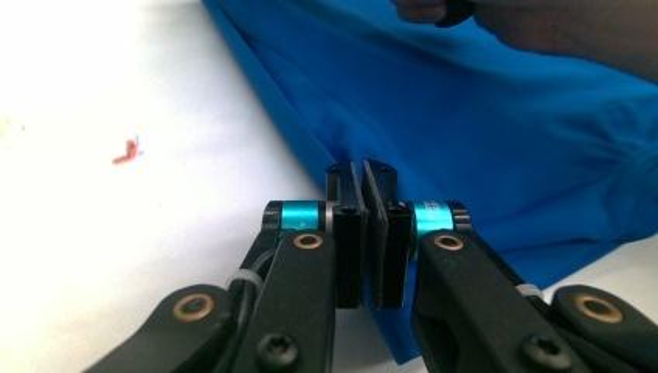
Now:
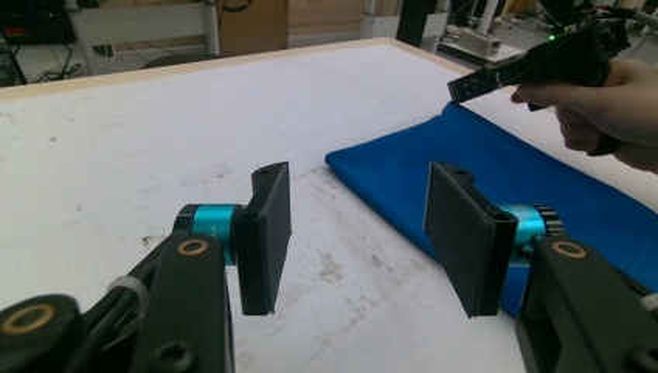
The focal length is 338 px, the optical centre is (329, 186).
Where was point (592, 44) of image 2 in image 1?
out of view
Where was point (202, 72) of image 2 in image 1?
out of view
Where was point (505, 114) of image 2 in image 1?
out of view
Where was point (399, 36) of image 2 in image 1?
out of view
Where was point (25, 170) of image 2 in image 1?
out of view
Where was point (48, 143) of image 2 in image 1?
out of view
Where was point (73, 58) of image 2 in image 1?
out of view
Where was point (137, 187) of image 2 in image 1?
out of view
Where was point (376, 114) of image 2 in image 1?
out of view
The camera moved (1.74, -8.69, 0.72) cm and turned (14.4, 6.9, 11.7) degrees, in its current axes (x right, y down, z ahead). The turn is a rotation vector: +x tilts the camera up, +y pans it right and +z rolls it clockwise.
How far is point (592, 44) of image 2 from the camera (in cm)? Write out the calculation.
In image 1: out of view, so can't triangulate
Depth by eye ≈ 25.7 cm
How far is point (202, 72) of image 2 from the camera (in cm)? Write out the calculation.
In image 1: out of view, so can't triangulate
Depth by eye ≈ 42.2 cm
